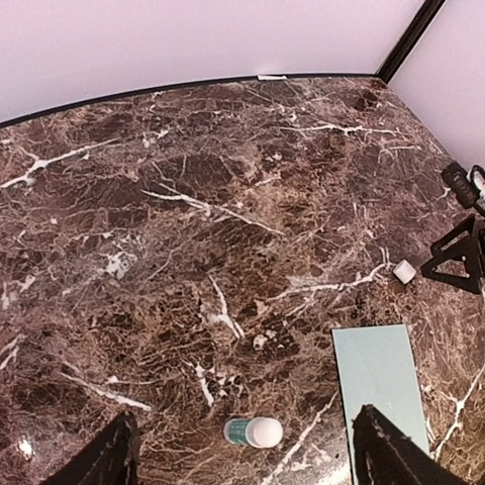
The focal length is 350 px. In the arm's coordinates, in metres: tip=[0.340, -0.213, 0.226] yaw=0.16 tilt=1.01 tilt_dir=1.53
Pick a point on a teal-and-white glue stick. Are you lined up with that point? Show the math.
Teal-and-white glue stick: at (259, 431)
Spot straight below the gripper: (171, 432)
Gap right in the picture ≈ 0.050 m
Gap up in the picture ≈ 0.001 m
Picture right, in the arm's axes = (cos(yaw), sin(yaw)) = (cos(0.16), sin(0.16)) = (0.987, 0.159)
Picture up, in the arm's axes = (-sin(yaw), cos(yaw)) = (-0.159, 0.987)
Move = gap right · picture right + gap up · picture up = 0.050 · (0.987, 0.159) + 0.001 · (-0.159, 0.987) = (0.049, 0.009) m
New position = tip + move = (0.340, -0.213) + (0.049, 0.009) = (0.389, -0.204) m
Distance to move = √(0.049² + 0.009²) = 0.050 m
Lined up (within 0.02 m)? 0.050 ≥ 0.02, so no
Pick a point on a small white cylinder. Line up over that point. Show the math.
Small white cylinder: at (404, 272)
Spot straight below the gripper: (171, 432)
Gap right in the picture ≈ 0.277 m
Gap up in the picture ≈ 0.184 m
Picture right, in the arm's axes = (cos(yaw), sin(yaw)) = (cos(0.16), sin(0.16)) = (0.987, 0.159)
Picture up, in the arm's axes = (-sin(yaw), cos(yaw)) = (-0.159, 0.987)
Move = gap right · picture right + gap up · picture up = 0.277 · (0.987, 0.159) + 0.184 · (-0.159, 0.987) = (0.244, 0.226) m
New position = tip + move = (0.340, -0.213) + (0.244, 0.226) = (0.584, 0.013) m
Distance to move = √(0.244² + 0.226²) = 0.333 m
Already lined up (within 0.02 m)? 0.333 ≥ 0.02, so no
